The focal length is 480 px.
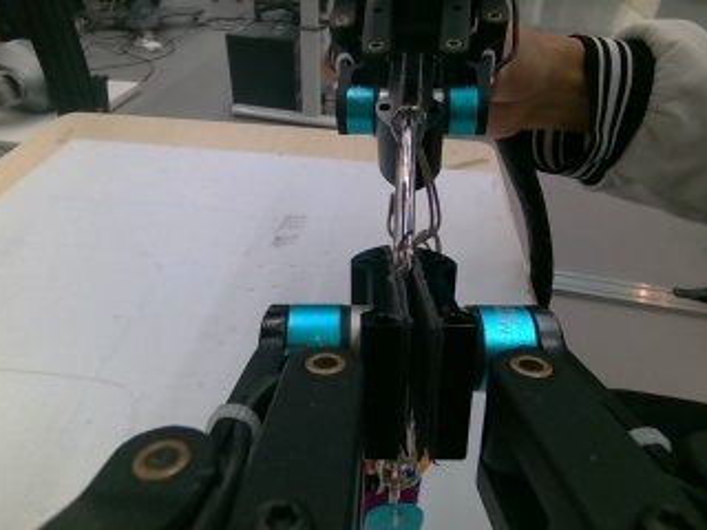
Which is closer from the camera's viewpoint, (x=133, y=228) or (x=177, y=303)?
(x=177, y=303)

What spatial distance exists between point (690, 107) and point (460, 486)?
0.829 ft

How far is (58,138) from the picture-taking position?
608mm

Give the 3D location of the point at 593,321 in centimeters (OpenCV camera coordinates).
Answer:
(62.0, 14.6, 123.8)

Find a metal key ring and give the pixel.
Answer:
(412, 217)

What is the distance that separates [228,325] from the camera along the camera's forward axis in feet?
1.15

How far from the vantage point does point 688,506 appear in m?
0.05

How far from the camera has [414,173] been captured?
0.14m

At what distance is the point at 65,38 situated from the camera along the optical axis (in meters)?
1.19

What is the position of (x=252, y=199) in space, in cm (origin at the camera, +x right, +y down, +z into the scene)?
(-10.1, -6.5, 48.1)

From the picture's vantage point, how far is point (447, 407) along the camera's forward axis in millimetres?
82

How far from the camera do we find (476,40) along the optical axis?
7.16 inches

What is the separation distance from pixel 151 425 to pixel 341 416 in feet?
0.88

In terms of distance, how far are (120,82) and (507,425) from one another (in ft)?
9.26

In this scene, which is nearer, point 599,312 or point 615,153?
point 615,153

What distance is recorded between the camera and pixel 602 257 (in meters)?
1.46

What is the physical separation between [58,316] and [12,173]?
289mm

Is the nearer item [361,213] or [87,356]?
[87,356]
